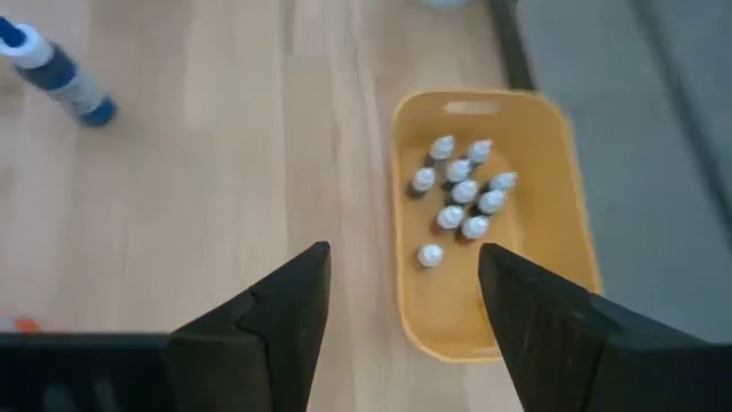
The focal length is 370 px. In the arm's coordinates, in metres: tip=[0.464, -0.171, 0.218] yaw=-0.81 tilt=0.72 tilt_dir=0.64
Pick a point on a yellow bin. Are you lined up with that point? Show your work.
Yellow bin: at (540, 228)
Going straight down, the gripper lands at: (349, 314)
Error right in the picture ≈ 0.159 m
Error up in the picture ≈ 0.070 m
Picture right, in the arm's axes = (cos(yaw), sin(yaw)) = (cos(-0.81), sin(-0.81)) = (0.689, -0.724)
Picture up, in the arm's axes = (-sin(yaw), cos(yaw)) = (0.724, 0.689)
Move = error right × picture right + error up × picture up = 0.159 × (0.689, -0.724) + 0.070 × (0.724, 0.689) = (0.160, -0.067) m
Target = tip + move = (0.464, -0.171) + (0.160, -0.067) = (0.624, -0.238) m
Distance to move = √(0.160² + (-0.067)²) = 0.173 m
Lined up (within 0.02 m)? 0.173 ≥ 0.02, so no
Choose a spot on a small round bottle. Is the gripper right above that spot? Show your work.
Small round bottle: at (430, 251)
Going straight down, the gripper lands at: (349, 314)
Error right in the picture ≈ 0.060 m
Error up in the picture ≈ 0.046 m
Picture right, in the arm's axes = (cos(yaw), sin(yaw)) = (cos(-0.81), sin(-0.81)) = (0.689, -0.724)
Picture up, in the arm's axes = (-sin(yaw), cos(yaw)) = (0.724, 0.689)
Move = error right × picture right + error up × picture up = 0.060 × (0.689, -0.724) + 0.046 × (0.724, 0.689) = (0.075, -0.012) m
Target = tip + move = (0.464, -0.171) + (0.075, -0.012) = (0.539, -0.183) m
Distance to move = √(0.075² + (-0.012)²) = 0.076 m
Lined up (within 0.02 m)? 0.076 ≥ 0.02, so no
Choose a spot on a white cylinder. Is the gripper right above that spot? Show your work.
White cylinder: at (463, 192)
Going straight down, the gripper lands at: (349, 314)
Error right in the picture ≈ 0.091 m
Error up in the picture ≈ 0.096 m
Picture right, in the arm's axes = (cos(yaw), sin(yaw)) = (cos(-0.81), sin(-0.81)) = (0.689, -0.724)
Picture up, in the arm's axes = (-sin(yaw), cos(yaw)) = (0.724, 0.689)
Move = error right × picture right + error up × picture up = 0.091 × (0.689, -0.724) + 0.096 × (0.724, 0.689) = (0.132, 0.000) m
Target = tip + move = (0.464, -0.171) + (0.132, 0.000) = (0.596, -0.171) m
Distance to move = √(0.132² + 0.000²) = 0.132 m
Lined up (within 0.02 m)? 0.132 ≥ 0.02, so no
